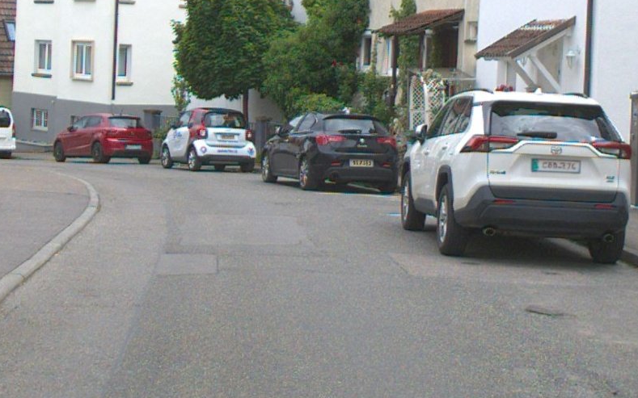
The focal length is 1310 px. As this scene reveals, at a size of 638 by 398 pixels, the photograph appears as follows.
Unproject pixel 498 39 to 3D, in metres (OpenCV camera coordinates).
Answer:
(3.87, -3.30, 28.15)

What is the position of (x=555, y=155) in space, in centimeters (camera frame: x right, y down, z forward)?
(230, -41, 1272)

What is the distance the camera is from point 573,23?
954 inches

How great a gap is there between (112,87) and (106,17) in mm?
2460

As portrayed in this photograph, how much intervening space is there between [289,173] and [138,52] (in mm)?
23672

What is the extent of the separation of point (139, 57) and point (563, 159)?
36.4m

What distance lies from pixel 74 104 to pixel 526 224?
125 feet

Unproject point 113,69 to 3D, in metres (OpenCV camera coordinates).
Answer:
(-7.46, -4.46, 47.07)

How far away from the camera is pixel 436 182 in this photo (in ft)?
47.2

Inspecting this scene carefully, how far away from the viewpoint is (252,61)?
37.6 meters

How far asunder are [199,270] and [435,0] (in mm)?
20454

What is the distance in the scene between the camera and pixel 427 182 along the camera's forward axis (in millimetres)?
15008

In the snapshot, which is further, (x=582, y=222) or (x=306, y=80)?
(x=306, y=80)

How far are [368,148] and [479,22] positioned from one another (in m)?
6.70

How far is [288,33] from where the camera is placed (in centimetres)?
3796

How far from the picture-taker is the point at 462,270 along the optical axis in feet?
39.8

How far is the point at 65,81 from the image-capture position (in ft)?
162

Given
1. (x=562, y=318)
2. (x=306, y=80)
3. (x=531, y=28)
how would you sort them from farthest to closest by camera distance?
(x=306, y=80) → (x=531, y=28) → (x=562, y=318)

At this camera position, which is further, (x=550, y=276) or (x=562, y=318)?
(x=550, y=276)

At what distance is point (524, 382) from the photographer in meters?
7.22

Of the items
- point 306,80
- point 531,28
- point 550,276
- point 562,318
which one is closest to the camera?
point 562,318

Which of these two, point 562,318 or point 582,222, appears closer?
point 562,318

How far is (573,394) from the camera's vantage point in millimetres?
7016
